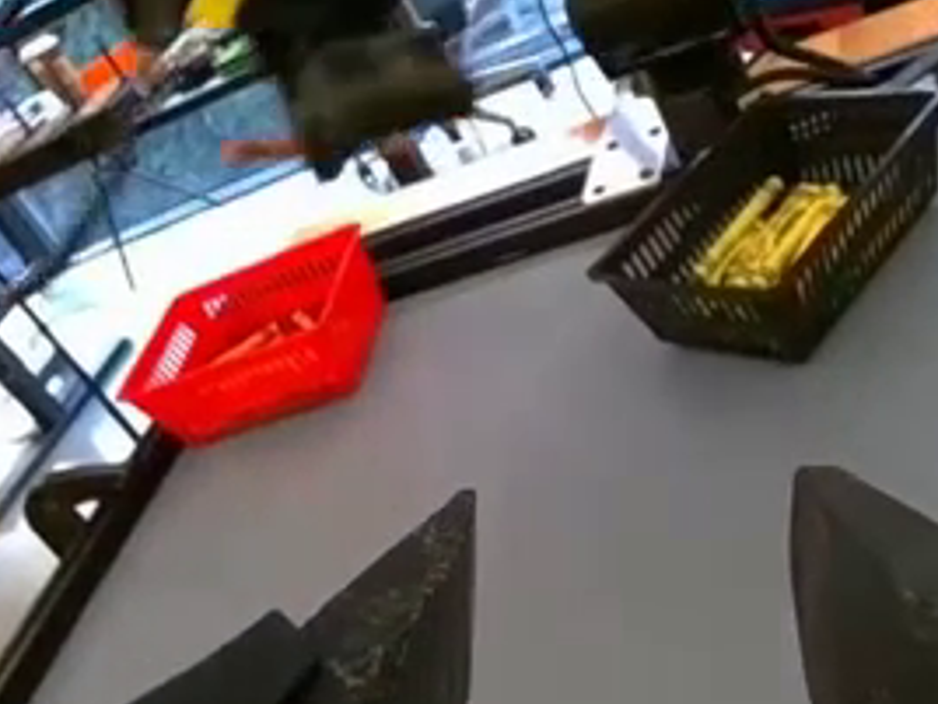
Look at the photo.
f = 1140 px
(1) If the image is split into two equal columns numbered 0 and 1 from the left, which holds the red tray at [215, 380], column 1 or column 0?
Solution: column 0
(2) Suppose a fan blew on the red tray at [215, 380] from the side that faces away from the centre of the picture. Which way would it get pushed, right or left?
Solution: right
